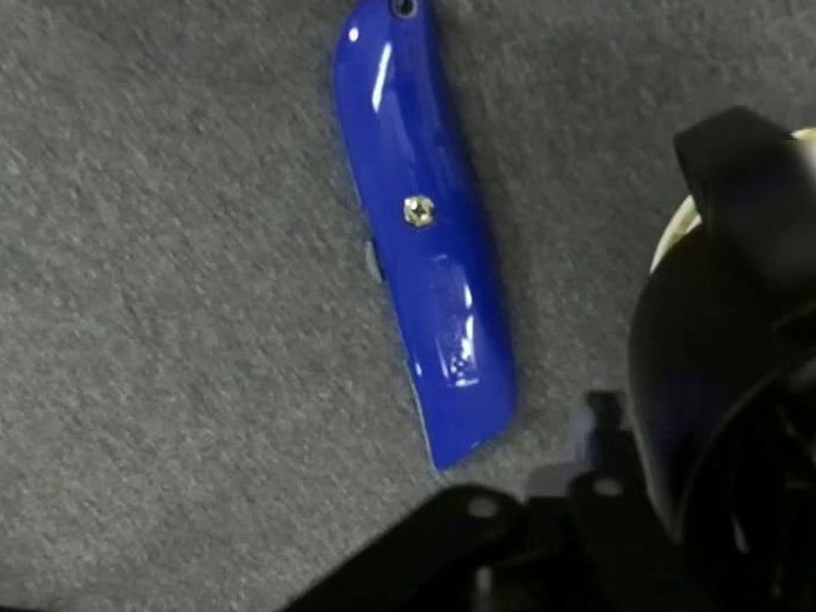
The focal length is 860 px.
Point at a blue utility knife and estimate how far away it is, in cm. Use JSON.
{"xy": [426, 238], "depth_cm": 25.1}
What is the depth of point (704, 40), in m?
0.244
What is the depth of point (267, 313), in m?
0.273
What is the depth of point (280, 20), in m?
0.240
